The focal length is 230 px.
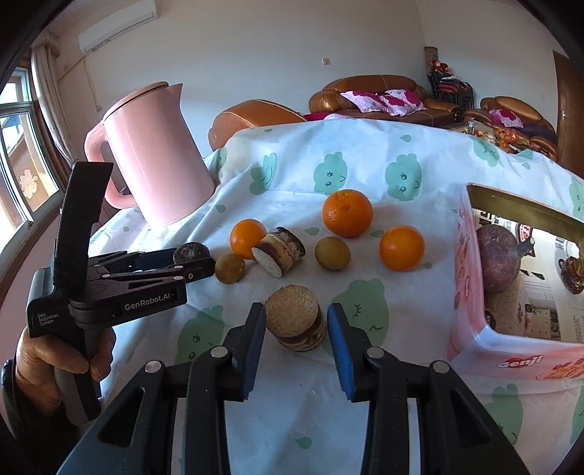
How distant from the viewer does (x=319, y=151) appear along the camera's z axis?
0.280 m

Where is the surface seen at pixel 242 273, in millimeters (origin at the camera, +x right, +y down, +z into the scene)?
(-45, 19, 190)

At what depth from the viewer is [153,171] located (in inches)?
10.44

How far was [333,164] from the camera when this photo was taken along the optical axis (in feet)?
0.893

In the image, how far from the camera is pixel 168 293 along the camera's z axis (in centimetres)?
12.9

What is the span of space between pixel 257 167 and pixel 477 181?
0.297 m

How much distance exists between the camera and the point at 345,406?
0.102 m

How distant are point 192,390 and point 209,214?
236 millimetres

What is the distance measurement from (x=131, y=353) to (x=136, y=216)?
0.965ft

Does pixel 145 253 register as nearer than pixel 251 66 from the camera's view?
Yes

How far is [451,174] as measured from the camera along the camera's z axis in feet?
0.654

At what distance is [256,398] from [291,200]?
21.9 cm

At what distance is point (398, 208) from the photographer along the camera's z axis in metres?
0.215

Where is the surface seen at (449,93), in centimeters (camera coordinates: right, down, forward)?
(249.3, -254.2, 226.2)

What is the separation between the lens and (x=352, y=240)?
7.78 inches

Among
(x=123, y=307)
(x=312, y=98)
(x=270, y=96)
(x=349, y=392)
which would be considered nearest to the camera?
(x=349, y=392)

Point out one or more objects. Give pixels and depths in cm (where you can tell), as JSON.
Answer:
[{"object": "layered round cake", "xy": [296, 322], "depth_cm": 11.1}, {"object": "pink box", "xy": [511, 362]}]

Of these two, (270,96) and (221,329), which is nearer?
(221,329)
